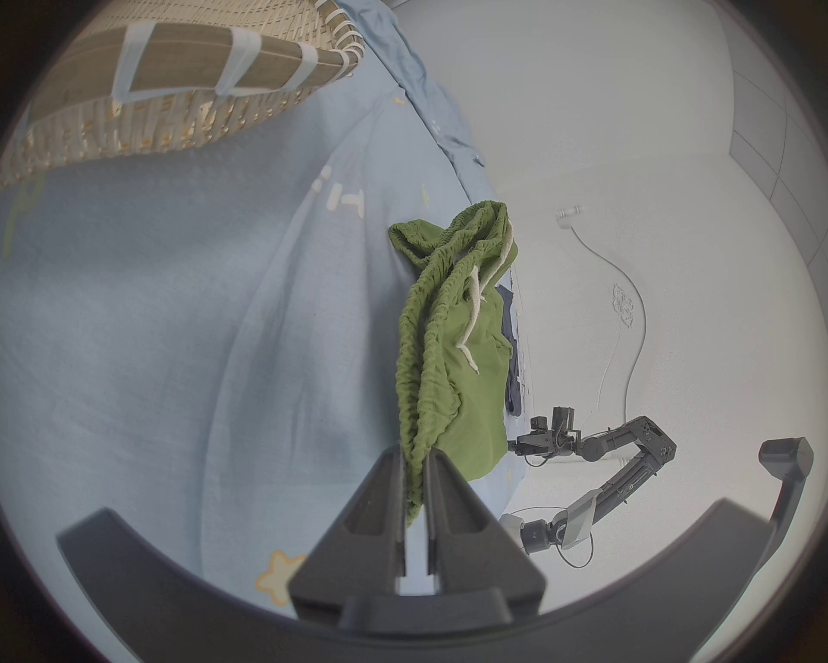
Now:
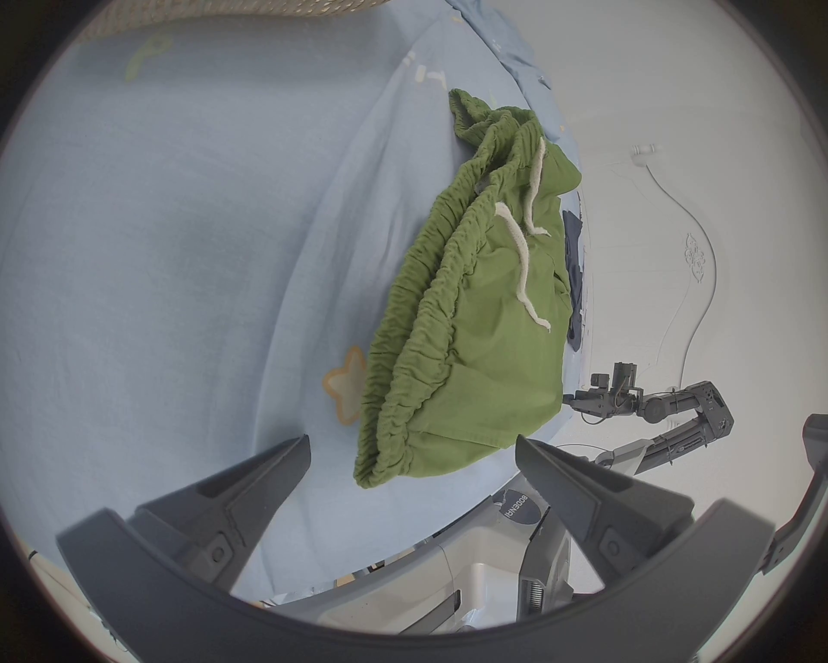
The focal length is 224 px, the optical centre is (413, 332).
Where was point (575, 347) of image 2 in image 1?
[516, 414]
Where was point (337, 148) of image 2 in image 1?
[222, 343]
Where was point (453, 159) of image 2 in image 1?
[370, 296]
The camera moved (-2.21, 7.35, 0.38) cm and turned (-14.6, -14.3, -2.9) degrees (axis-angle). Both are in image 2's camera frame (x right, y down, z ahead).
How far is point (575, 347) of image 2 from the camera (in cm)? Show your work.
Same point in image 1: (516, 414)
Lens distortion: too large to triangulate
Depth by eye: about 58.6 cm
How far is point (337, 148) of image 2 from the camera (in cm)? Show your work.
Same point in image 1: (222, 343)
Lens distortion: too large to triangulate
Depth by eye: about 9.2 cm
